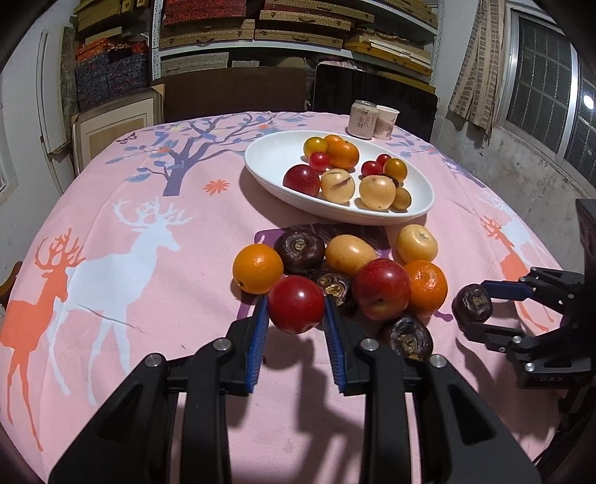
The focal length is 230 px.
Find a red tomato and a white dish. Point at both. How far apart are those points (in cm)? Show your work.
Red tomato: at (295, 303), depth: about 10.5 cm
White dish: at (268, 156), depth: about 30.2 cm
Offset across the image: about 15.6 cm
Depth offset = 30.2 - 10.5 = 19.7 cm
Distance = sqrt(offset across the image^2 + depth offset^2) = sqrt(15.6^2 + 19.7^2) = 25.1 cm
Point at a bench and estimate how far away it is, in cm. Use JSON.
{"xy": [148, 298], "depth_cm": 14.7}
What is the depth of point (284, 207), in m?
0.246
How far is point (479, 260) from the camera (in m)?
0.212
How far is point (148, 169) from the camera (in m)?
0.297
